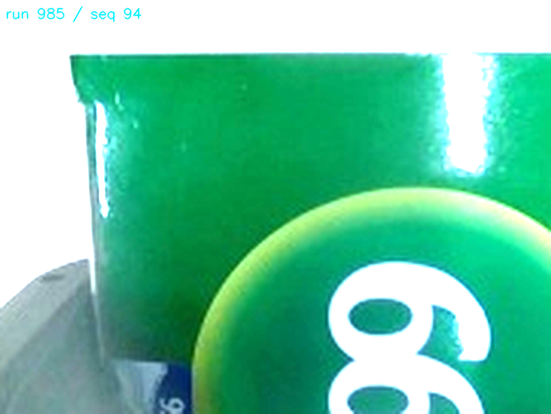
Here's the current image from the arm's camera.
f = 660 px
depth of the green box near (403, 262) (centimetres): 7
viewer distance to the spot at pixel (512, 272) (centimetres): 7
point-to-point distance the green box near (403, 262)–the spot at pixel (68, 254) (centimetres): 11
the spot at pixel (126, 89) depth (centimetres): 7
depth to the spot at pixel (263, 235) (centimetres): 7
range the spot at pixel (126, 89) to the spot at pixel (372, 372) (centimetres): 4
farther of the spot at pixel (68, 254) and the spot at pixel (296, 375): spot at pixel (68, 254)
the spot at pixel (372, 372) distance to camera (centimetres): 7
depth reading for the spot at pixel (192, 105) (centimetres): 7
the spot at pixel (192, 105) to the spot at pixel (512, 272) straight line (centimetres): 4
